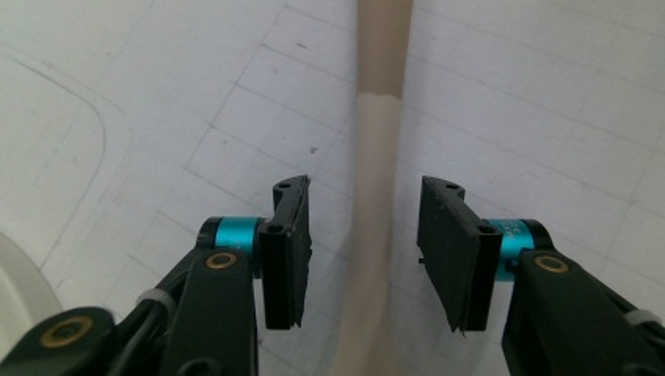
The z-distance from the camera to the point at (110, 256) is 13 cm.
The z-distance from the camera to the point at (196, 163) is 13 cm.
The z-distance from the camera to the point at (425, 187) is 9 cm.
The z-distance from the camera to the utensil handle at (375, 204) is 12 cm.
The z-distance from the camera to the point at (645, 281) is 10 cm.
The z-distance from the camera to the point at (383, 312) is 11 cm.
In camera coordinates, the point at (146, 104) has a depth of 14 cm.
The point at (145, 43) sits 15 cm from the camera.
